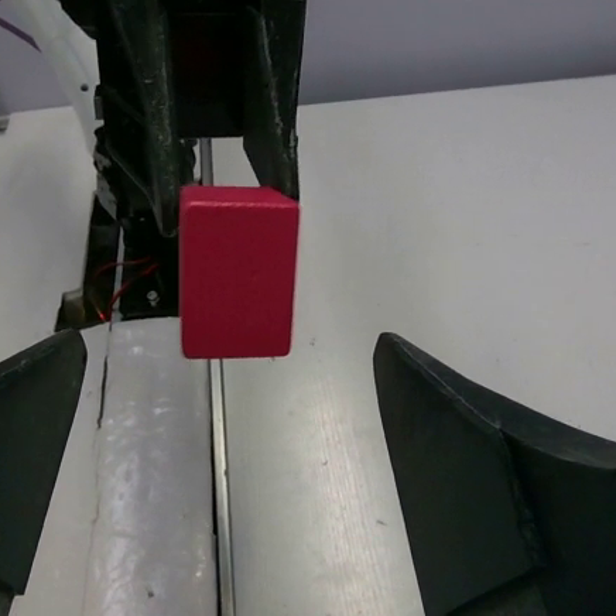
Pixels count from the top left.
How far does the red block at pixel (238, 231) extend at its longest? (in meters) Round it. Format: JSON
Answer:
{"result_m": 0.04}
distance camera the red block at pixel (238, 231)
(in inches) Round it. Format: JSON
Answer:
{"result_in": 5}
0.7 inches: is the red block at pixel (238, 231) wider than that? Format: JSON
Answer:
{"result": true}
